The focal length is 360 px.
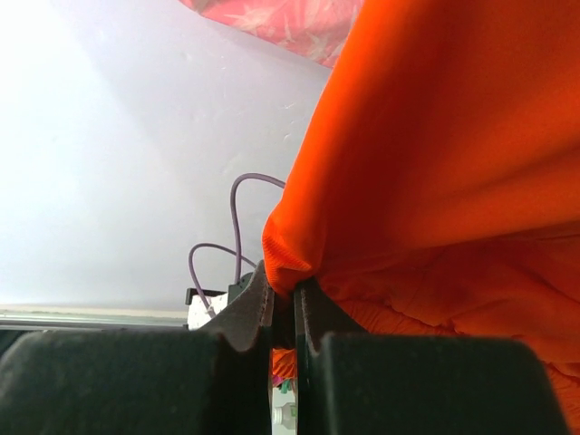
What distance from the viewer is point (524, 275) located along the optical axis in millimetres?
181

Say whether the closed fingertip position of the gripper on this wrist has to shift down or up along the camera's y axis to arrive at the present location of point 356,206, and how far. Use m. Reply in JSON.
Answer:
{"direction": "up", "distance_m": 0.026}

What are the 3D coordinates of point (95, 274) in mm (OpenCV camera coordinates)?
(-466, 126, 846)

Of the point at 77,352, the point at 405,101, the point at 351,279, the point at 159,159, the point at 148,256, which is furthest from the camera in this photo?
the point at 148,256

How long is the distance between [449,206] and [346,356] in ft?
0.47

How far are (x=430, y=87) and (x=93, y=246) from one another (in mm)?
855

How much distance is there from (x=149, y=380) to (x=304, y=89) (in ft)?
2.41

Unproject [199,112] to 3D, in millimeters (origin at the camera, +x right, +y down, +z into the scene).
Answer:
(-182, -218, 714)

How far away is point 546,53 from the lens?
0.13 m

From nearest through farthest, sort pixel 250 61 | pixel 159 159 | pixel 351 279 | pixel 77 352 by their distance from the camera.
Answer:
pixel 77 352 → pixel 351 279 → pixel 250 61 → pixel 159 159

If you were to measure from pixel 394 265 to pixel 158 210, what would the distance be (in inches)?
27.87

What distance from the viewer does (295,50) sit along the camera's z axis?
626 millimetres

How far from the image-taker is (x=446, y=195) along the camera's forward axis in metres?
0.16

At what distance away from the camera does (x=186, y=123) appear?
721mm

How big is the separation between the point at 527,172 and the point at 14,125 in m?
0.86

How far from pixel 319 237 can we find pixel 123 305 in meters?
0.91

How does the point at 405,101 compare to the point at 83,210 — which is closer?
the point at 405,101

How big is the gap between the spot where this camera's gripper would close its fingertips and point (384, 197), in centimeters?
5.3

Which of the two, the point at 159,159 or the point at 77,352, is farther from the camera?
the point at 159,159

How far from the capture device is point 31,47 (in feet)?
2.12

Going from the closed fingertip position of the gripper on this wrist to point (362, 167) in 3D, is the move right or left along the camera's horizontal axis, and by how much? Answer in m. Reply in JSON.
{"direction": "right", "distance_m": 0.031}

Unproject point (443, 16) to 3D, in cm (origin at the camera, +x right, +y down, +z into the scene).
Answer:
(5.2, -6.9, 11.9)

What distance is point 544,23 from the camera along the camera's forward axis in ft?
0.42

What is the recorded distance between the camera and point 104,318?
892mm

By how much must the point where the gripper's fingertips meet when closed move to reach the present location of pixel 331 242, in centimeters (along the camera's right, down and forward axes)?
(1.9, -1.0, 0.4)

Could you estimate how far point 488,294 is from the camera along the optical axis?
0.18m

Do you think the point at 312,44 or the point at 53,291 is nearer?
the point at 312,44
